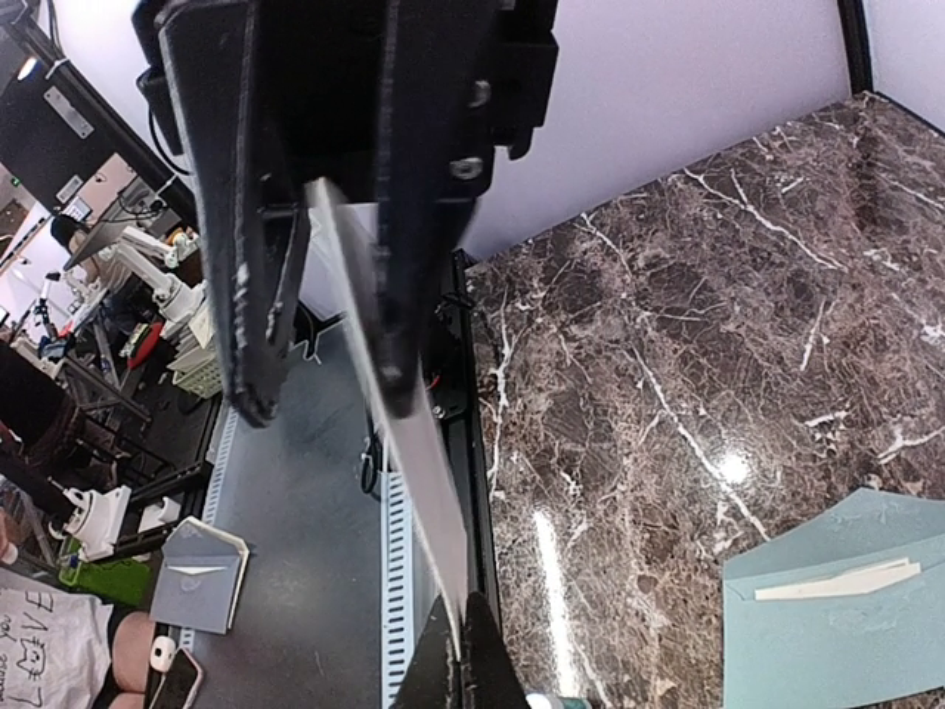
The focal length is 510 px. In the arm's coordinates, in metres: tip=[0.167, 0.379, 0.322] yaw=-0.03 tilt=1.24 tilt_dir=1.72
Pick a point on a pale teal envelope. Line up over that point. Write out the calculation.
Pale teal envelope: at (851, 650)
Where the gripper would land: (664, 684)
Offset right in the image ≈ 0.138 m
Offset up in the image ≈ -0.016 m, after correcting for the viewing angle (in raw pixels, the point is above the landing spot)
Image right, in the arm's axes = (cos(yaw), sin(yaw)) = (cos(-0.03), sin(-0.03)) = (1.000, -0.030)
Image up, in the arm's axes = (-sin(yaw), cos(yaw)) = (0.030, 1.000)
Move = offset right * image right + offset up * image up = 0.138 * (1.000, -0.030) + (-0.016) * (0.030, 1.000) = (0.138, -0.020) m
Goal = tip + move = (0.167, 0.379) + (0.138, -0.020) = (0.305, 0.359) m
Distance to move = sqrt(0.138^2 + (-0.020)^2) = 0.139 m
Lined up before the move (within 0.02 m)? 0.139 >= 0.02, so no
